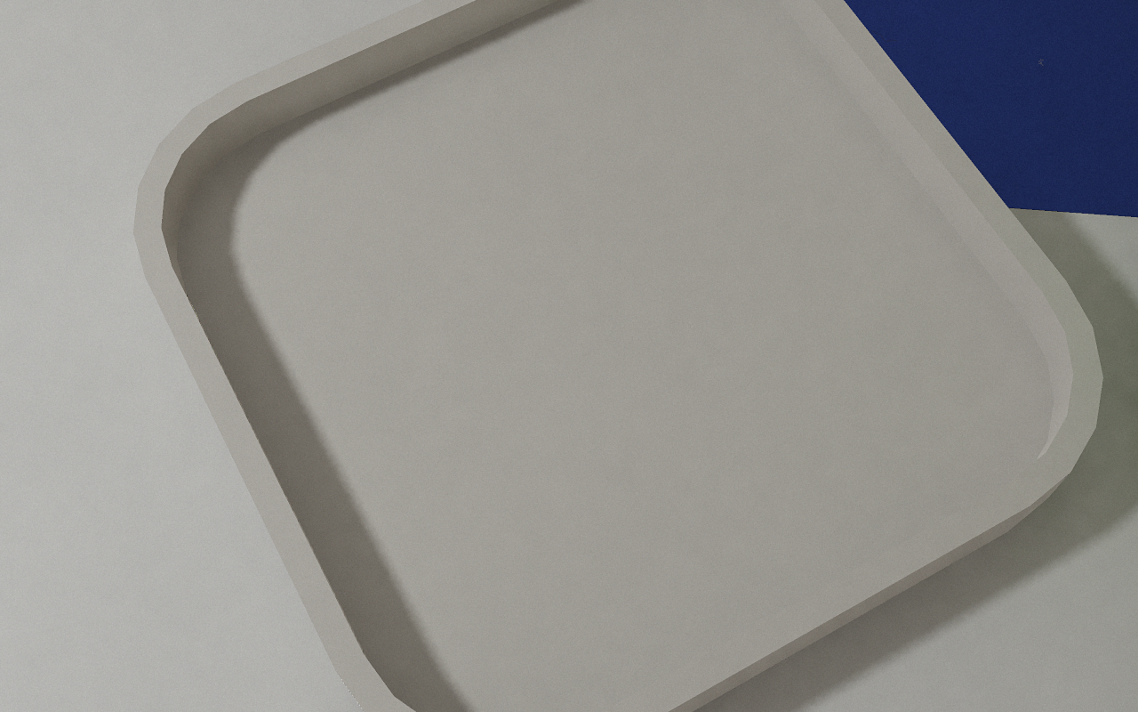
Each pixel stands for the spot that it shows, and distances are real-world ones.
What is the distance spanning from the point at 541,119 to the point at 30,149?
12.1cm

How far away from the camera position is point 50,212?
0.33 m

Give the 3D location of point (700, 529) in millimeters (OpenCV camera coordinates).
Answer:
(27, 36, 297)

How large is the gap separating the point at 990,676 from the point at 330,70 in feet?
0.64

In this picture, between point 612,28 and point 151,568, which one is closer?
point 151,568

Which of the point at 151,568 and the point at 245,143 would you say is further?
the point at 245,143

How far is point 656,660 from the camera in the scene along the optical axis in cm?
28.6

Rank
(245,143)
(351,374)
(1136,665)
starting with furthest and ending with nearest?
(245,143) > (351,374) > (1136,665)

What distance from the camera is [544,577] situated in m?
0.29

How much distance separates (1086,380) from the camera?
29.6 centimetres

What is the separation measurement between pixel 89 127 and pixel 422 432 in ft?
0.38

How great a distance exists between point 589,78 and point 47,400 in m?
0.14

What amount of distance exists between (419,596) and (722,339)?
8.6 cm

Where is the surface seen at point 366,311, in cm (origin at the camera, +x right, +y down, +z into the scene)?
(-4.5, -1.0, 31.9)

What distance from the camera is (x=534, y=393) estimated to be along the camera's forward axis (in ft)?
1.02

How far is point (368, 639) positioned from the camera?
0.944ft

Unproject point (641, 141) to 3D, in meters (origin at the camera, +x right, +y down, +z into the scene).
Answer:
(0.017, -0.050, 0.337)

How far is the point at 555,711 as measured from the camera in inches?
11.08

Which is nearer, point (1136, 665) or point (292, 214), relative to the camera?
point (1136, 665)

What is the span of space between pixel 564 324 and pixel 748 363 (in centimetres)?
4.1

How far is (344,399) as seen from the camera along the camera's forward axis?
0.31 meters

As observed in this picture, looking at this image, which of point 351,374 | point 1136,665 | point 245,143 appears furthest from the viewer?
point 245,143

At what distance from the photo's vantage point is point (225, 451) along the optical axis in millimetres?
309
